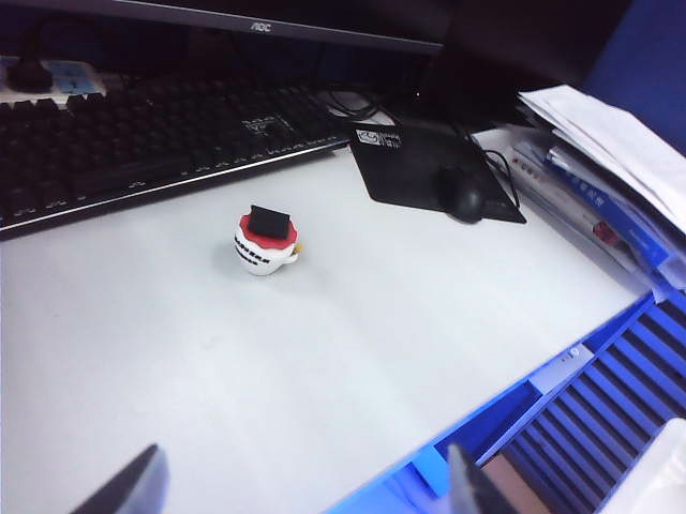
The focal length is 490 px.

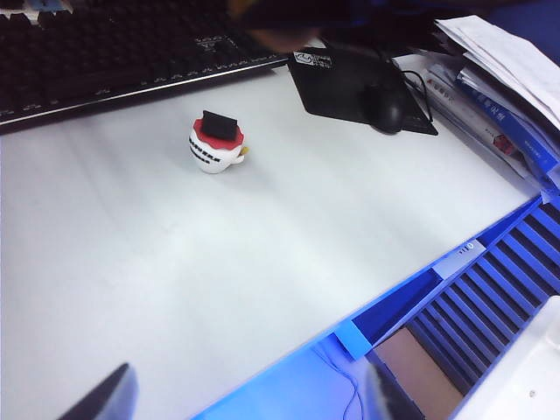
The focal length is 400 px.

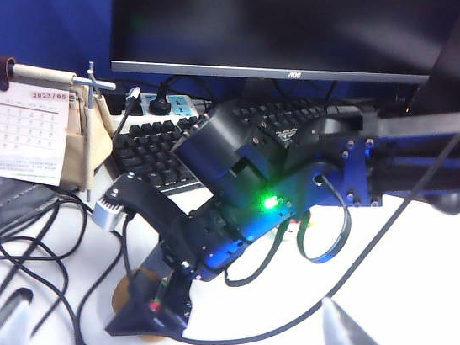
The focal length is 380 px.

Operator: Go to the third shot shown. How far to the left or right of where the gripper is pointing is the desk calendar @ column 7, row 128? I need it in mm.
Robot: 232 left
